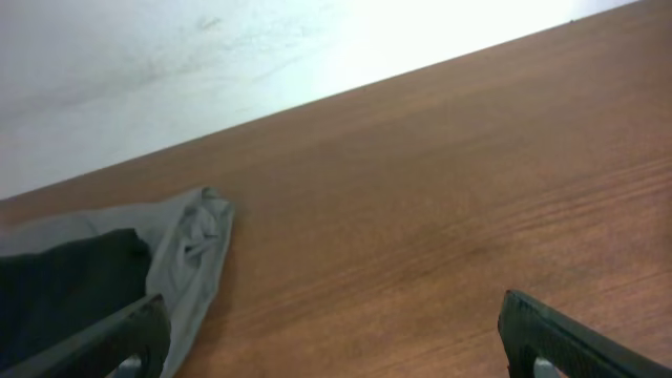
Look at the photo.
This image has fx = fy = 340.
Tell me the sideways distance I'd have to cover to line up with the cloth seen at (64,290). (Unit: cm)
22.2cm left
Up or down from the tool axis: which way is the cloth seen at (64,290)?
down
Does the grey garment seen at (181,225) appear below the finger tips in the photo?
no
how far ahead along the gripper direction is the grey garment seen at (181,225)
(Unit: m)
roughly 0.213m
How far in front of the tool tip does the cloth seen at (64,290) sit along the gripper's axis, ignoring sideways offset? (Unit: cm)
roughly 14.0cm
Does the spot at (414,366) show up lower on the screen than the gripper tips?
yes
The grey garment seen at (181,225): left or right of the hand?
left
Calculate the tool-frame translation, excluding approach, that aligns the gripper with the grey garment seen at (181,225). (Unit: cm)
15.2cm left; 10.5cm down
